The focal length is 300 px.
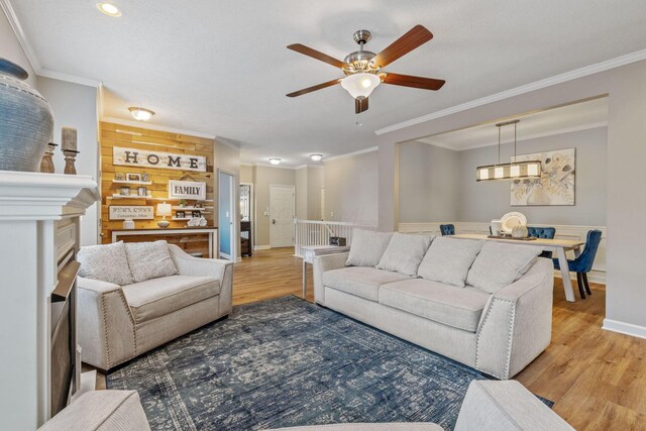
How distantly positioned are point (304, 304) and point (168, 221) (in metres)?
3.26

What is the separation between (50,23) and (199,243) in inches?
153

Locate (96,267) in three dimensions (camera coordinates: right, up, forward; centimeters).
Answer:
(-193, -45, 253)

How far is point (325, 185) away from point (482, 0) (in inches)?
254

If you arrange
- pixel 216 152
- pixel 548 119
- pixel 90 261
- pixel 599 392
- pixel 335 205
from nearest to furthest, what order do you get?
pixel 599 392, pixel 90 261, pixel 548 119, pixel 216 152, pixel 335 205

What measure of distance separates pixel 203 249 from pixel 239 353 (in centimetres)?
373

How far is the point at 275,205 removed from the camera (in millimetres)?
9156

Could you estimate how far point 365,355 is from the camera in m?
2.38

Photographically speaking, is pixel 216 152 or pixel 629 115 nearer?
pixel 629 115

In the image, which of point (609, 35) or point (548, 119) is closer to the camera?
point (609, 35)

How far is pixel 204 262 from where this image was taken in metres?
3.16

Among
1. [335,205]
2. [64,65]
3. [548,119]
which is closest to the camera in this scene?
[64,65]

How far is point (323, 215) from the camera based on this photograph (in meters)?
9.12

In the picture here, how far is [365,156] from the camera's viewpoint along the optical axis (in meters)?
7.25

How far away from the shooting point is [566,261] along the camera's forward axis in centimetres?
391

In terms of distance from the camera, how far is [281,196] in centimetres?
928

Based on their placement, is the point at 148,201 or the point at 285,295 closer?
the point at 285,295

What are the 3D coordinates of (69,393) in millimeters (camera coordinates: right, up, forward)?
(-1150, -805, 1346)

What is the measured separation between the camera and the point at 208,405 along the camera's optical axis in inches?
70.3

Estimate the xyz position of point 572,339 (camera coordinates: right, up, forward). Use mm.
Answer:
(2314, -1150, 2752)

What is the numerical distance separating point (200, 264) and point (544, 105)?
14.0ft

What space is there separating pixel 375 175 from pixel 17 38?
591 centimetres

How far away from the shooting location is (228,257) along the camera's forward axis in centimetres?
728
